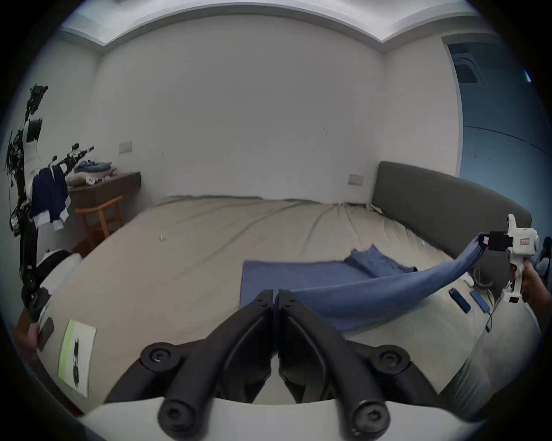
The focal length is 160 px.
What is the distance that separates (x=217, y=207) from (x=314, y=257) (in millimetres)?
736

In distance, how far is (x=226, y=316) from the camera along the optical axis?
1.130 ft

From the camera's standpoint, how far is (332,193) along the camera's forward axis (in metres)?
1.464

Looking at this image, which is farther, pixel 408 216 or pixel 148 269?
pixel 408 216

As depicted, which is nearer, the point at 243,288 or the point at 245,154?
the point at 243,288

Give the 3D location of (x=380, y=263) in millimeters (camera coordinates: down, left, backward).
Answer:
(180, -436, -584)

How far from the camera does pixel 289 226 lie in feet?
2.920

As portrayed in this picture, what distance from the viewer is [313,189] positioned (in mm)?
1425

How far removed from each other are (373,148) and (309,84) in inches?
33.27

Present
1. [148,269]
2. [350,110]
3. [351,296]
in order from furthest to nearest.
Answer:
[350,110] → [148,269] → [351,296]

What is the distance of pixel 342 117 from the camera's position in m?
1.181

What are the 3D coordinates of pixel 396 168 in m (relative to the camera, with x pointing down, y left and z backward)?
(-0.471, -1.061, -1.145)

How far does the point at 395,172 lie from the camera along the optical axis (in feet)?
3.815

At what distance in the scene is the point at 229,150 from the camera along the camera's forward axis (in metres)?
1.189

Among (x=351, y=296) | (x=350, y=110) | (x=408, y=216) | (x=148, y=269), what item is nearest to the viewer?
(x=351, y=296)

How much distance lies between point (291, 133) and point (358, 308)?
4.370 ft

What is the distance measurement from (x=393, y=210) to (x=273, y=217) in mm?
1078

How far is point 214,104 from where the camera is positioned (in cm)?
101.5

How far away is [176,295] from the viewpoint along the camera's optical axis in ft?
1.219

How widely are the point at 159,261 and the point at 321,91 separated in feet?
5.241

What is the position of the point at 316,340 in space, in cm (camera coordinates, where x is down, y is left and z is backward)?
(5.1, -1.7, -5.6)

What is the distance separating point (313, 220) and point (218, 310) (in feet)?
2.613

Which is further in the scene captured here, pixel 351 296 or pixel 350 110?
pixel 350 110
